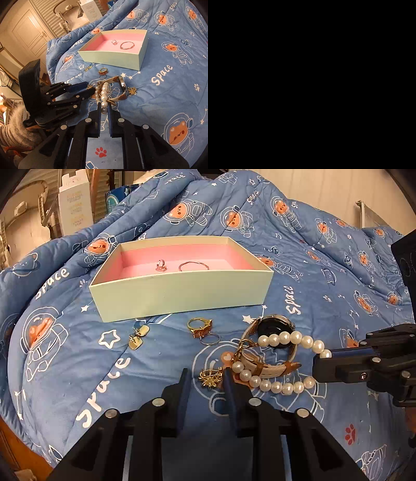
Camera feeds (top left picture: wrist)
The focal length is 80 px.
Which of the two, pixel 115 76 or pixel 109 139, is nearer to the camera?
pixel 109 139

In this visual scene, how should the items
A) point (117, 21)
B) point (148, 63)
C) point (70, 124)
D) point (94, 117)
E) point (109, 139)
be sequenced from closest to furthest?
point (94, 117), point (109, 139), point (70, 124), point (148, 63), point (117, 21)

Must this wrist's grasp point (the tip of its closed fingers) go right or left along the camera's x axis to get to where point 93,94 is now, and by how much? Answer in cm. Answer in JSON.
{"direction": "left", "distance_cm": 2.5}

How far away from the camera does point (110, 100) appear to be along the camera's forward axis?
14.7 cm

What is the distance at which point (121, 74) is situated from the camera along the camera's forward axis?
0.189m

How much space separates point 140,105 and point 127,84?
2.14 inches

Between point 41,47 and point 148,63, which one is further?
point 41,47

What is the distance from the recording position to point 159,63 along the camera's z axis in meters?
0.160

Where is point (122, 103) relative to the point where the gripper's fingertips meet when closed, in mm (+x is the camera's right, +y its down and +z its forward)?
(34, 2, 18)

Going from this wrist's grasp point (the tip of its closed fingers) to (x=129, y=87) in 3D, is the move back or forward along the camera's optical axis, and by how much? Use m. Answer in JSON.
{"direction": "forward", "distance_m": 0.034}

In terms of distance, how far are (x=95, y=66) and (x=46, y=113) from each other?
0.191 metres

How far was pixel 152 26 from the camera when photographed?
9.12 inches

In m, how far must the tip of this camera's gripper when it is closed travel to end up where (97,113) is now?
0.040

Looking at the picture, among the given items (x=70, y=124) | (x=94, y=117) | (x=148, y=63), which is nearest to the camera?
(x=94, y=117)

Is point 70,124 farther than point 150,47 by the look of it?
No

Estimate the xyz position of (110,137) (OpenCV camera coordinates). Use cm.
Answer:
(1.2, 9.1, 11.3)

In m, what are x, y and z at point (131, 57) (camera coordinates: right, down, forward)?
(0.058, -0.055, 0.154)

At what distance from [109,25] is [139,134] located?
42.3 cm

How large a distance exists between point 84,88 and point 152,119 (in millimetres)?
174

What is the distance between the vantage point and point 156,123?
102 millimetres

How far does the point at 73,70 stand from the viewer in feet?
0.874

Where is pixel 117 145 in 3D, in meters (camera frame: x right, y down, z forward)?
(0.022, 0.102, 0.101)

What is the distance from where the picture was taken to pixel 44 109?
0.105m

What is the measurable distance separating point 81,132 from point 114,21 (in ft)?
1.409

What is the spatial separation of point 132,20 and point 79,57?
11.44 inches

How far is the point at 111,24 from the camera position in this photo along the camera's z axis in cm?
31.5

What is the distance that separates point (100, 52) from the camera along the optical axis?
195 millimetres
